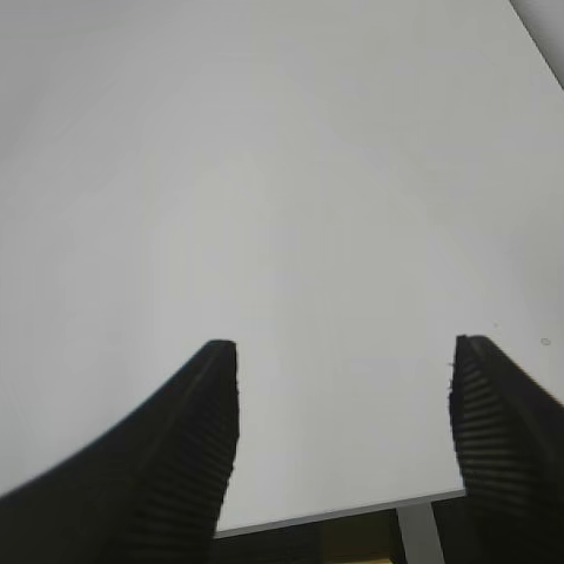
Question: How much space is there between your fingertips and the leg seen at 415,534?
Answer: Around 31.8 centimeters

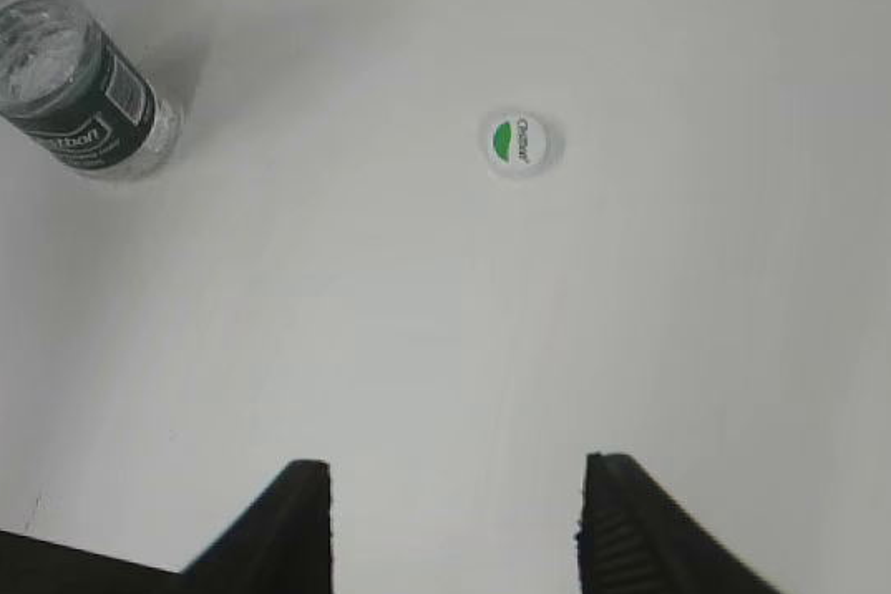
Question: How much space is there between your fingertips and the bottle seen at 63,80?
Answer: Around 30.1 centimeters

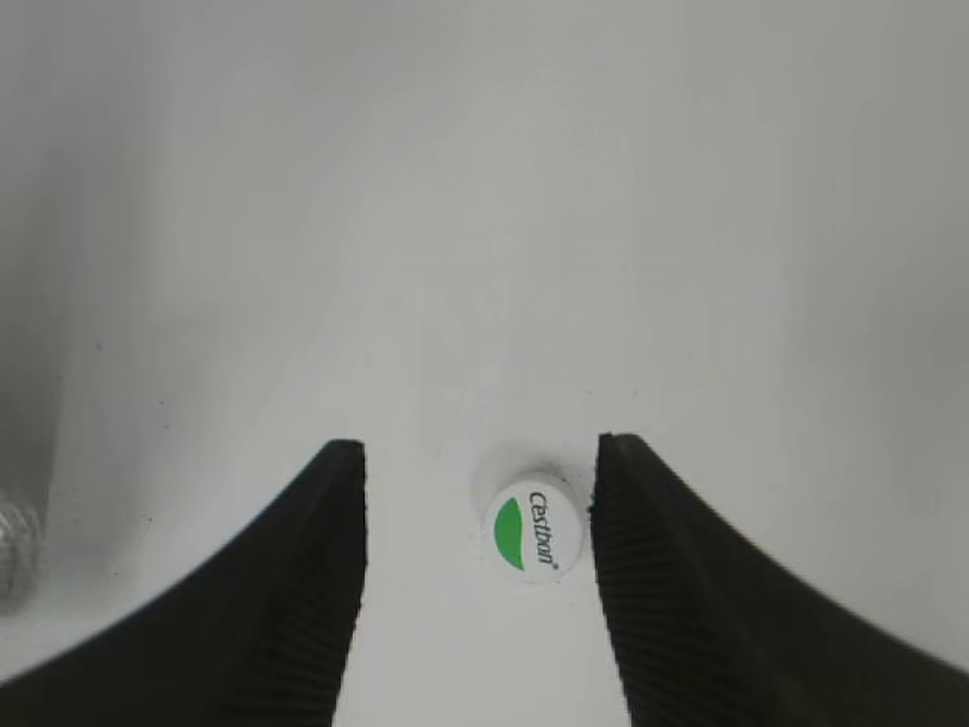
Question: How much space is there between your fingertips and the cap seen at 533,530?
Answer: Around 10.5 centimeters

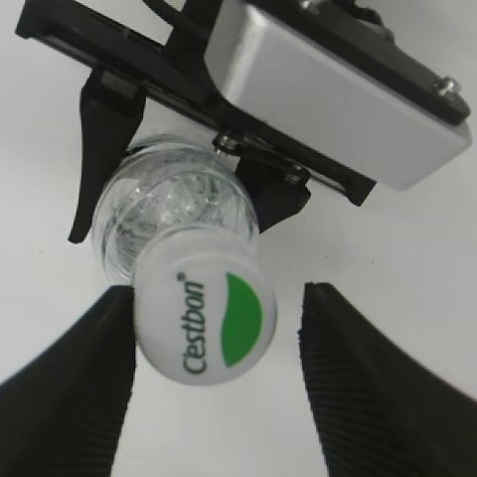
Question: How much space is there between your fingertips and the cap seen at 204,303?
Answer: Around 2.1 centimeters

